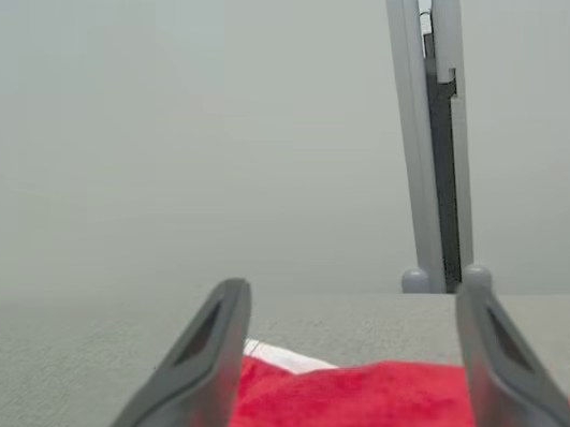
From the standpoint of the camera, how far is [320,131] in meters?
0.697

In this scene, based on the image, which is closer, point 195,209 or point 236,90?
point 236,90

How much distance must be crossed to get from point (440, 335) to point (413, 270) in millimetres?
384

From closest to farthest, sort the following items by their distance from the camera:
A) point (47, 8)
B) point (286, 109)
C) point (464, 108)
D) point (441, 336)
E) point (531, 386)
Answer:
point (531, 386) → point (441, 336) → point (464, 108) → point (286, 109) → point (47, 8)

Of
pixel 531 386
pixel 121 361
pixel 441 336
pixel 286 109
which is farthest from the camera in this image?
pixel 286 109

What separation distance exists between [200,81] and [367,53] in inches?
8.97

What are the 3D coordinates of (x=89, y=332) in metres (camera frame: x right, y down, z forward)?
(-0.166, 0.102, 0.466)

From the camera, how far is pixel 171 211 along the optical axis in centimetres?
82.2

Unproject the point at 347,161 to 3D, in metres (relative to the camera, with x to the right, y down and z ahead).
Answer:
(0.083, -0.069, 0.697)

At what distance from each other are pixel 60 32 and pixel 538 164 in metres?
0.655

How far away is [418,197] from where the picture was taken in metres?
0.684

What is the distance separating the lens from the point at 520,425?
69 mm

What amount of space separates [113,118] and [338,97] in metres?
0.334

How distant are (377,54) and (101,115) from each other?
40.7 centimetres

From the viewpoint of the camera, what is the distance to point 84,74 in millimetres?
791

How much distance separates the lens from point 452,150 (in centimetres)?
66.3

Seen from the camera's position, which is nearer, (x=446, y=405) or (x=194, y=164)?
(x=446, y=405)

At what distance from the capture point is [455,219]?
27.12 inches

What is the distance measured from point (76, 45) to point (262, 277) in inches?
15.96

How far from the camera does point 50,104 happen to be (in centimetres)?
82.7

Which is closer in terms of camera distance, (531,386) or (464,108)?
(531,386)

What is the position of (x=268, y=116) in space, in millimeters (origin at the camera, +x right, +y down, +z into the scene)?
(-19, -127, 715)

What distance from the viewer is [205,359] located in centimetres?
8.6
